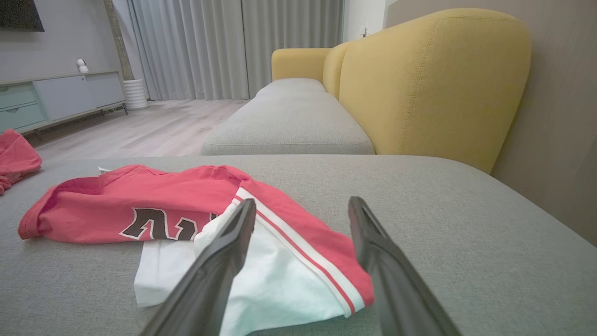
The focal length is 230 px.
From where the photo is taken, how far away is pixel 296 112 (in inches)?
36.28

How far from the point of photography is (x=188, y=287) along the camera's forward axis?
6.4 cm

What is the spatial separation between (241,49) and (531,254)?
157.98 inches

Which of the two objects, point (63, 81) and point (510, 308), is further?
point (63, 81)

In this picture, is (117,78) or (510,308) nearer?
(510,308)

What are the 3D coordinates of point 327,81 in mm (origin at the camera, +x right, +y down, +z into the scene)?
(262, -961, 2105)

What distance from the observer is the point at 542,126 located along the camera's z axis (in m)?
0.523

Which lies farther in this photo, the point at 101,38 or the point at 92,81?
the point at 101,38

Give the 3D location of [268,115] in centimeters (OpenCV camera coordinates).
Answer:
(-11.7, -27.8, 89.5)

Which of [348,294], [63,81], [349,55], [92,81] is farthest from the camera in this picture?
[92,81]

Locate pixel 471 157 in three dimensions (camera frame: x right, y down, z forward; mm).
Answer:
(486, -80, 635)

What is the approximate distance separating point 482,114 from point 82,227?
81.8cm

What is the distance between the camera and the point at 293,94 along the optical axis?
1434mm

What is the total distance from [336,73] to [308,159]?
1.446 m

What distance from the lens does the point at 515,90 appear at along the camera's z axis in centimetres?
54.6

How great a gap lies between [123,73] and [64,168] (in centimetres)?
351.6

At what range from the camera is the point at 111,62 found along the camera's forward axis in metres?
2.902

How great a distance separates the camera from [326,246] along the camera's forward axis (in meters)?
0.206

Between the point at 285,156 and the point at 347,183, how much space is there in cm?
17.4

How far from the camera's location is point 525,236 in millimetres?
265

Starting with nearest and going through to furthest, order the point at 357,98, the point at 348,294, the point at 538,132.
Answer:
the point at 348,294
the point at 538,132
the point at 357,98

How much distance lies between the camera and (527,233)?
0.271 meters

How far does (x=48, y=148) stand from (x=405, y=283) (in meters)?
2.652
